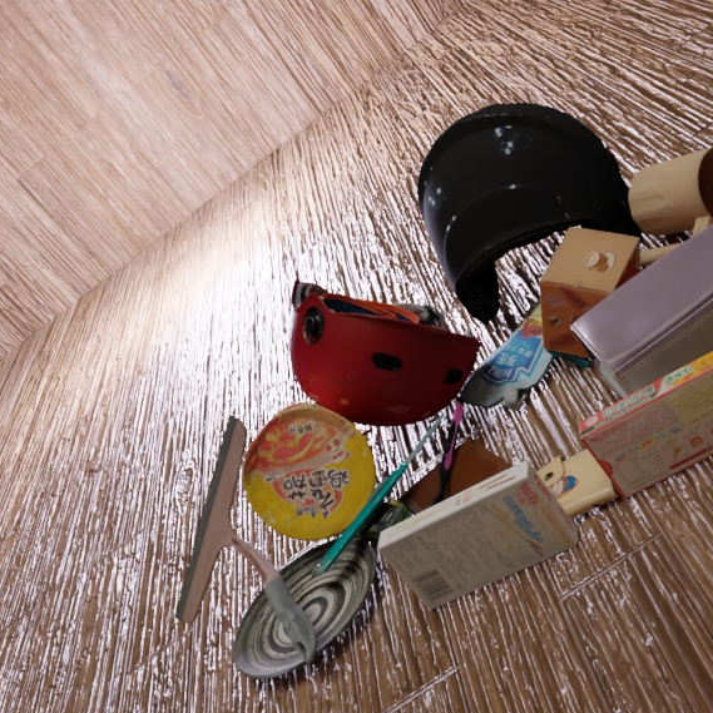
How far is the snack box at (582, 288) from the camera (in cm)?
117.6
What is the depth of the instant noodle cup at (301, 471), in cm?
122.6
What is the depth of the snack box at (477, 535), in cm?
100.0
